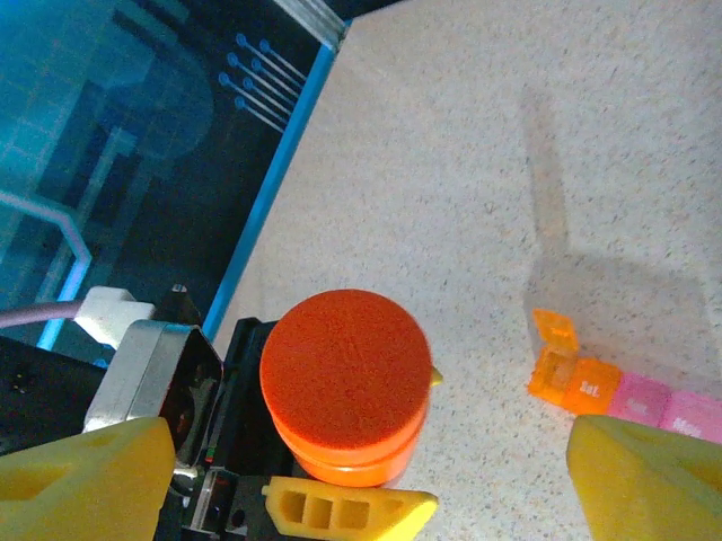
Query: The containers seen at (621, 389) is how far from the camera?
Result: 11.1 inches
Query: Quick one: depth of the point at (58, 19)?
Result: 22.8 inches
Query: i need the depth for the point at (507, 167)
Result: 17.2 inches
Query: What's the camera depth reading for the point at (419, 56)?
Result: 23.4 inches
Query: Compute the depth difference, the point at (370, 121) minus the point at (524, 198).
Result: 8.3 inches
Query: Tell me how far into the scene the point at (538, 393) sits, measured from the camera.
Result: 12.7 inches
Query: dist the point at (524, 198) to the containers seen at (621, 389)?
Result: 7.6 inches
